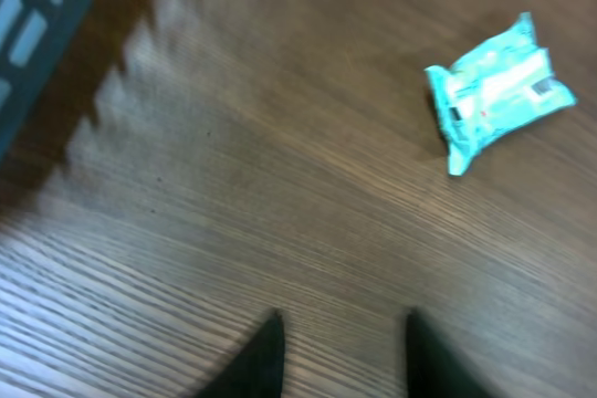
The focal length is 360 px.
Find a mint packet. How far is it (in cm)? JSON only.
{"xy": [496, 92], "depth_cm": 26.3}
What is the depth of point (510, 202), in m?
0.305
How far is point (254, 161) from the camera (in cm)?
25.6
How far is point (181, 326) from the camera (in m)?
0.250
